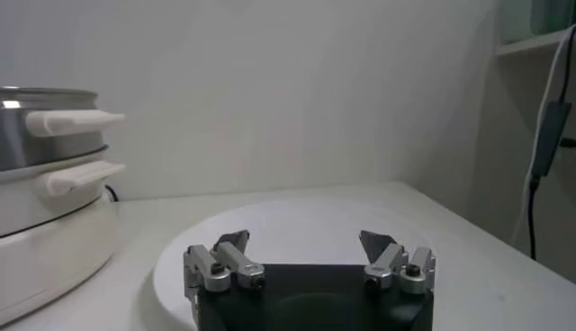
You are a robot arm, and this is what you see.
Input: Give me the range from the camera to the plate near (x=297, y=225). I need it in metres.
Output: The distance from the camera to the plate near (x=297, y=225) is 0.459 m.
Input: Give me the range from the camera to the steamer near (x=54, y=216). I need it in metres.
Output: The distance from the camera to the steamer near (x=54, y=216) is 0.307 m.
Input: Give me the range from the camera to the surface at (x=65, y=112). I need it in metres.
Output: The distance from the camera to the surface at (x=65, y=112) is 0.289 m.
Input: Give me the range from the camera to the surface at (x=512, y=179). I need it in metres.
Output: The distance from the camera to the surface at (x=512, y=179) is 0.717 m.
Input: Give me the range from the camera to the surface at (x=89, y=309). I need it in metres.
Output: The distance from the camera to the surface at (x=89, y=309) is 0.299 m.
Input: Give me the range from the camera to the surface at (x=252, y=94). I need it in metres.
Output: The distance from the camera to the surface at (x=252, y=94) is 0.624 m.
